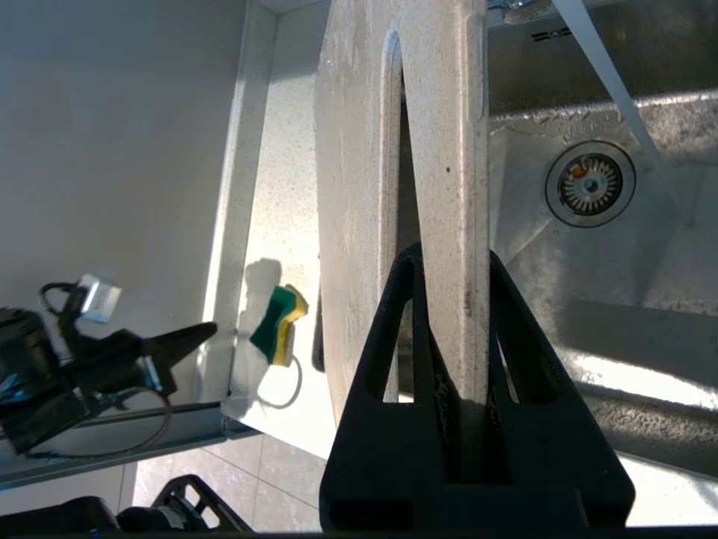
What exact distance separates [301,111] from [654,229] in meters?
0.488

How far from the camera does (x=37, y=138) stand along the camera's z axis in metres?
0.563

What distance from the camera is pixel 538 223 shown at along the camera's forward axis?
654 millimetres

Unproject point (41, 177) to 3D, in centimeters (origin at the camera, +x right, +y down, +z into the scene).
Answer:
(-35.6, -10.4, 56.6)

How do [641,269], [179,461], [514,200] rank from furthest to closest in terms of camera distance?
[179,461] → [514,200] → [641,269]

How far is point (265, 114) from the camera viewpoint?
0.728 metres

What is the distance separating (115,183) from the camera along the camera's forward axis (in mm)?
615

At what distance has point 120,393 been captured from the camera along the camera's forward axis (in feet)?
1.756

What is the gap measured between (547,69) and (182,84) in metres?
0.474

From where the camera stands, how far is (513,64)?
0.587 meters

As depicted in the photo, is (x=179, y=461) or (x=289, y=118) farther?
(x=179, y=461)

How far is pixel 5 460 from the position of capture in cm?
58.2

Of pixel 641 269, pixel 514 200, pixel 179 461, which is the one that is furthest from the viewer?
pixel 179 461

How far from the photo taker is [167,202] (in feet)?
2.159

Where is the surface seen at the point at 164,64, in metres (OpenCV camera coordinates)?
(-0.251, -0.267, 0.643)

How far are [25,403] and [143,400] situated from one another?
19.2 centimetres

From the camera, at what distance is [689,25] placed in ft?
1.483

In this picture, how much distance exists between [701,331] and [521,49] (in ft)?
1.269

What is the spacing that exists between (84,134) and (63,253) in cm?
14.2

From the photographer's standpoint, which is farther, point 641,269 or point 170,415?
point 170,415

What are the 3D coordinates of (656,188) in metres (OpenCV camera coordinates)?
(0.365, -0.100, 0.565)

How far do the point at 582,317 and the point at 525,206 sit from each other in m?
0.174

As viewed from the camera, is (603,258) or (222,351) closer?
(603,258)
